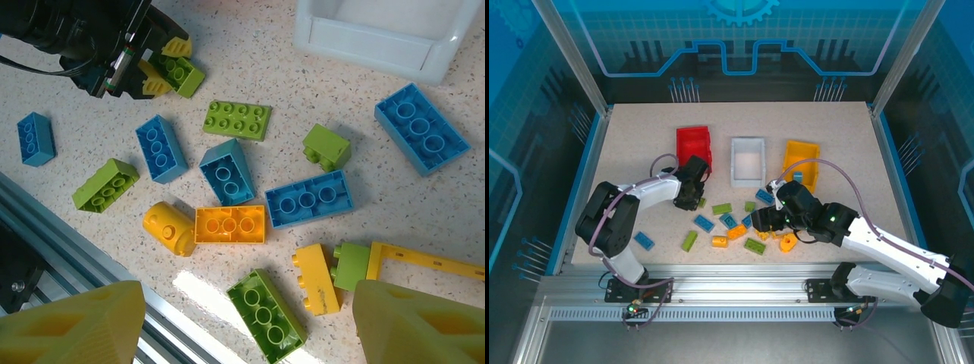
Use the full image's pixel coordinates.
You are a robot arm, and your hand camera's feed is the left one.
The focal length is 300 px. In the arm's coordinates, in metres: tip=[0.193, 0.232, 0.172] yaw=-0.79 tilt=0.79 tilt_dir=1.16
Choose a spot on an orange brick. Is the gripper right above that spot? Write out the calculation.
Orange brick: pixel (229, 224)
Going straight down, the gripper lands at: (311, 277)
Gap right in the picture ≈ -0.067 m
Gap up in the picture ≈ 0.043 m
Picture right, in the arm's axes = (cos(yaw), sin(yaw)) = (cos(-0.79), sin(-0.79)) = (0.704, -0.710)
Picture up, in the arm's axes = (-sin(yaw), cos(yaw)) = (0.710, 0.704)
Move = gap right * picture right + gap up * picture up = -0.067 * (0.704, -0.710) + 0.043 * (0.710, 0.704) = (-0.017, 0.078) m
New position = tip + move = (0.193, 0.232) + (-0.017, 0.078) = (0.176, 0.310) m
Distance to move = sqrt((-0.017)^2 + 0.078^2) = 0.080 m
Lined up (within 0.02 m)? 0.080 >= 0.02, so no
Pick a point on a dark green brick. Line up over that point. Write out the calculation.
Dark green brick: pixel (267, 317)
Going straight down, the gripper lands at: (311, 277)
Gap right in the picture ≈ -0.037 m
Gap up in the picture ≈ -0.031 m
Picture right, in the arm's axes = (cos(yaw), sin(yaw)) = (cos(-0.79), sin(-0.79)) = (0.704, -0.710)
Picture up, in the arm's axes = (-sin(yaw), cos(yaw)) = (0.710, 0.704)
Move = gap right * picture right + gap up * picture up = -0.037 * (0.704, -0.710) + (-0.031) * (0.710, 0.704) = (-0.048, 0.004) m
New position = tip + move = (0.193, 0.232) + (-0.048, 0.004) = (0.145, 0.236) m
Distance to move = sqrt((-0.048)^2 + 0.004^2) = 0.048 m
Lined up to begin with (within 0.02 m)? 0.048 >= 0.02, so no
